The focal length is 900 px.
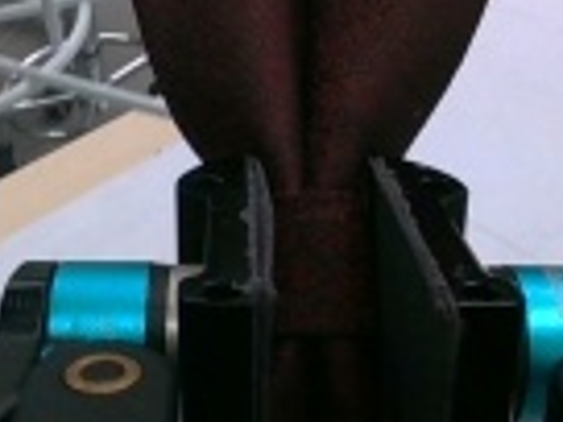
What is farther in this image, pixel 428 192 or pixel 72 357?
pixel 428 192

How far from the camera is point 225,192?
99 millimetres

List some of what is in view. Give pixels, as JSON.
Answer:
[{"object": "dark red bow tie", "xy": [312, 6]}]

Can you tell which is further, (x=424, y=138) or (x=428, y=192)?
(x=424, y=138)

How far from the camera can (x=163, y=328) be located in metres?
0.082

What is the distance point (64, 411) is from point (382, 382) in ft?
0.147

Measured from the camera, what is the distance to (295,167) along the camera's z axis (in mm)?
116

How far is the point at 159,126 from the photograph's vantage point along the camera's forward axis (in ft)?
1.861

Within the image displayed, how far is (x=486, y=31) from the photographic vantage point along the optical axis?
2.053ft

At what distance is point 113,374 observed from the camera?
72 millimetres

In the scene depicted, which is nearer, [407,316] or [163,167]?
[407,316]

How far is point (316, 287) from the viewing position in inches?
4.23

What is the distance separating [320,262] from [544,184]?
1.360 ft

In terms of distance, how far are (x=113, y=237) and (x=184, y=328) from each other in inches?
16.03

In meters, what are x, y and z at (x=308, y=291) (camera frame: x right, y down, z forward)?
(0.003, 0.010, 0.107)

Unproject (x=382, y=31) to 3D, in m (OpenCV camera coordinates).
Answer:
(0.013, -0.023, 0.113)

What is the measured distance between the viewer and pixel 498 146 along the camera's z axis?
1.721 feet

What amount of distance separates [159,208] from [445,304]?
42.1 centimetres
